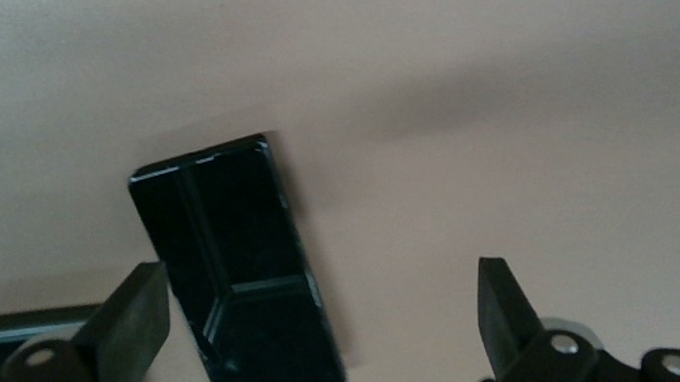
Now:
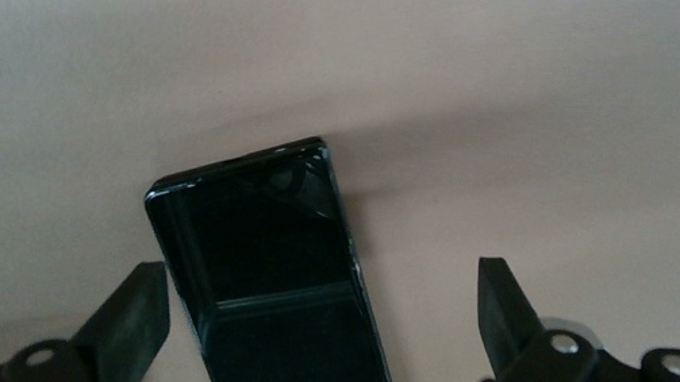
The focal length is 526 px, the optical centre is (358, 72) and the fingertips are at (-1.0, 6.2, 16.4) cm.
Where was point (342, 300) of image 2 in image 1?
[299, 292]
